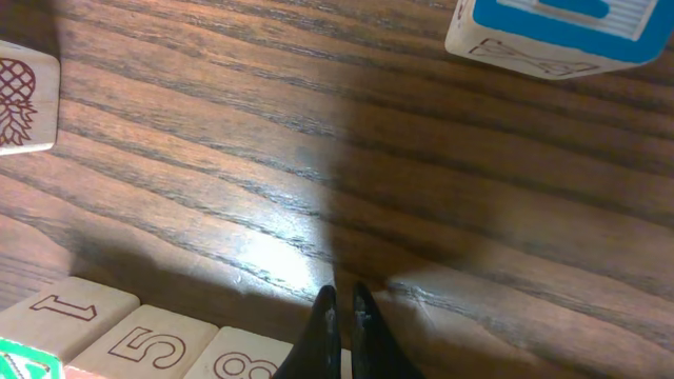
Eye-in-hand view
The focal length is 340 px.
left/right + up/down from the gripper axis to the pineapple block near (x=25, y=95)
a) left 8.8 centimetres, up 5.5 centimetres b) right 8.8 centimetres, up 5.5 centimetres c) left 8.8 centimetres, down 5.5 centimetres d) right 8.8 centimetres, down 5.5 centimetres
a
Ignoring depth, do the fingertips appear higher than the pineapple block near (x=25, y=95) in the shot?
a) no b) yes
a
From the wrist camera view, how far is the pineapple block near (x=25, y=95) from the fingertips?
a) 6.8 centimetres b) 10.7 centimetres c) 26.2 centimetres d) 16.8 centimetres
b
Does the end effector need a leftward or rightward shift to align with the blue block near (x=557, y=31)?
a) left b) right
b
